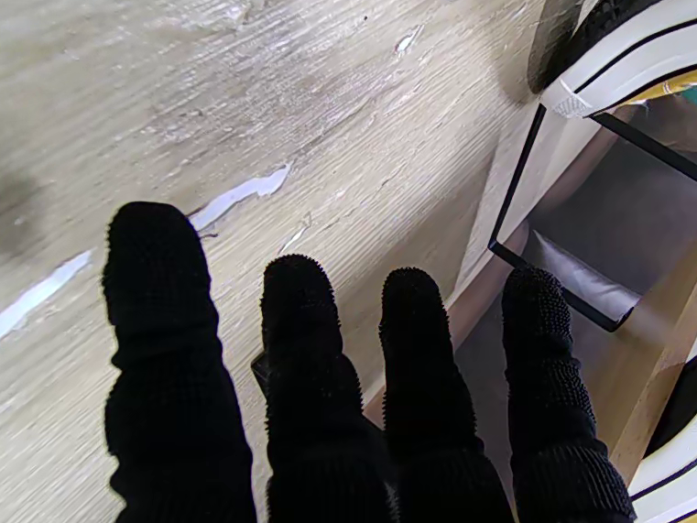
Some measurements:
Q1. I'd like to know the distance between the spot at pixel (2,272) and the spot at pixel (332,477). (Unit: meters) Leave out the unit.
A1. 0.084

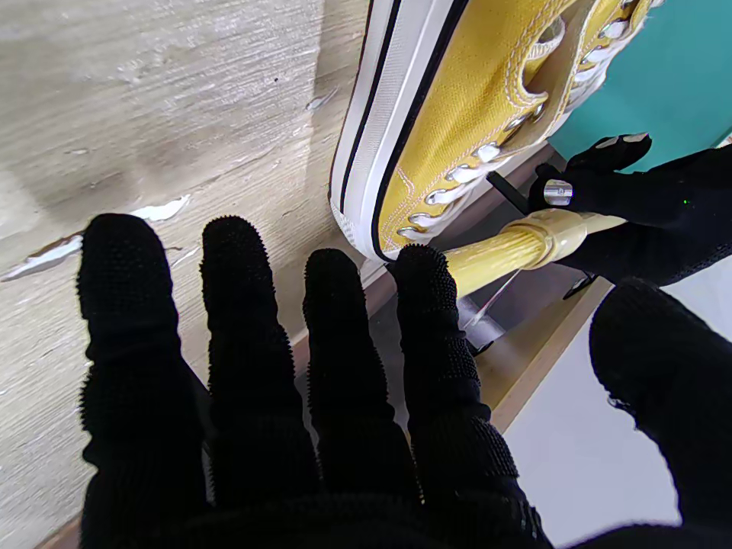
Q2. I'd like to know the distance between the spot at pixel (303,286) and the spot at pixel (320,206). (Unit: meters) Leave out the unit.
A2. 0.115

